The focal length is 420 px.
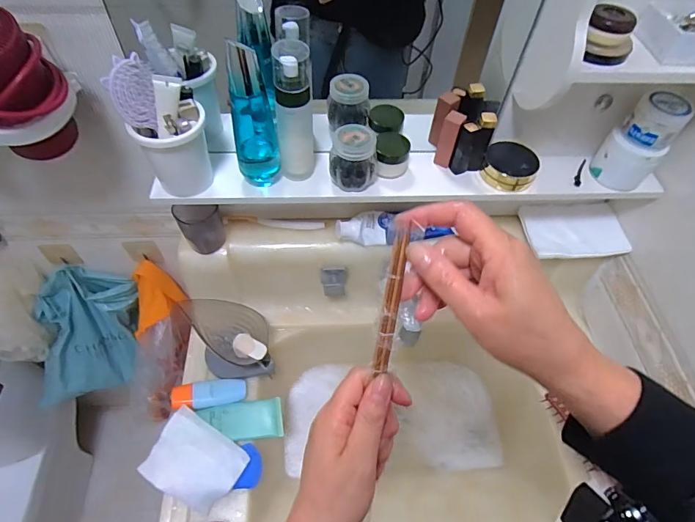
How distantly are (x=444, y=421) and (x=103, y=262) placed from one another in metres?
0.704

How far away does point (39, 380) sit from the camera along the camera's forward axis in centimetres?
96.8

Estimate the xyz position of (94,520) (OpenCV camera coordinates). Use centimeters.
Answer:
(-76.9, 78.9, 128.4)

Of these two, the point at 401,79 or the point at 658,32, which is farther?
the point at 401,79

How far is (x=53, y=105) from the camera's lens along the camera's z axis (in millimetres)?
440

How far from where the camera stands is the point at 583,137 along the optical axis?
591 mm

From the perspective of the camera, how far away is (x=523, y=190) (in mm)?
571

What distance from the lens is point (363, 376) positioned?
0.316m

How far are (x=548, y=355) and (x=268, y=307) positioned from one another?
566 mm

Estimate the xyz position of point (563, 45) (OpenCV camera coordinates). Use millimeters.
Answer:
(213, -213, 417)

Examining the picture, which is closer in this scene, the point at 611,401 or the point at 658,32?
the point at 611,401

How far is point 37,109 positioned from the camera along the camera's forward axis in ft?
1.393

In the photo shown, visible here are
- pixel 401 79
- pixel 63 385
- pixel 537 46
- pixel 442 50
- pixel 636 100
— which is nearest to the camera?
pixel 537 46

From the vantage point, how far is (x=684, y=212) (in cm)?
56.5

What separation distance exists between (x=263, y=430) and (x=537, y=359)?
0.529 m

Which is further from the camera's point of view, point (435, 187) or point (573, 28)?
point (435, 187)

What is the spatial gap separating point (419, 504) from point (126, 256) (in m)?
0.671

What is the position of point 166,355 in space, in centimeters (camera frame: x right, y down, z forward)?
(-35.9, 18.6, 83.7)

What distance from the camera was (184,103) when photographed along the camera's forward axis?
1.555ft

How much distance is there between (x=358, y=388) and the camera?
0.313m

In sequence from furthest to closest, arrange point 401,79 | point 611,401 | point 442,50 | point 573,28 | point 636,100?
1. point 442,50
2. point 401,79
3. point 636,100
4. point 573,28
5. point 611,401

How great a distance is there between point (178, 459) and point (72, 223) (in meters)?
0.430

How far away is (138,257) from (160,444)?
339mm
